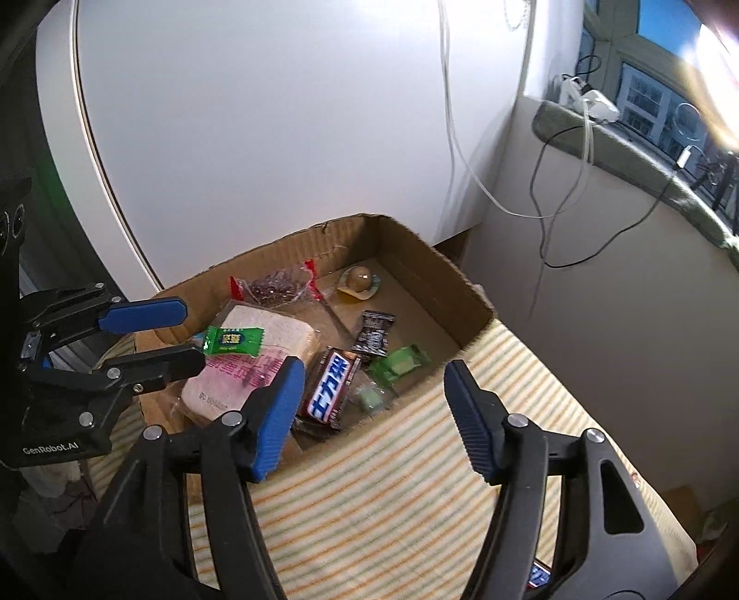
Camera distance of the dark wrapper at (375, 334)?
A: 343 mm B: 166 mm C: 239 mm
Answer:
C: 239 mm
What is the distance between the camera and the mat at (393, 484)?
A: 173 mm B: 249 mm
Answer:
A: 173 mm
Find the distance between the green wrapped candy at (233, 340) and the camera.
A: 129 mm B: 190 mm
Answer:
B: 190 mm
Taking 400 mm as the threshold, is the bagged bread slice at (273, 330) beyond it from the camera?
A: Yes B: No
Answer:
B: No
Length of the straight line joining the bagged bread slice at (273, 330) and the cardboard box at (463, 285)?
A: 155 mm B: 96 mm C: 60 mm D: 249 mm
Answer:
A: 155 mm
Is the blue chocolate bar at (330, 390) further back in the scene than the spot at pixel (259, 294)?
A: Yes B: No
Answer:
B: No
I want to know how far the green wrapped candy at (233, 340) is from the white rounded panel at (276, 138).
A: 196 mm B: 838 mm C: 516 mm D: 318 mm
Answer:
A: 196 mm
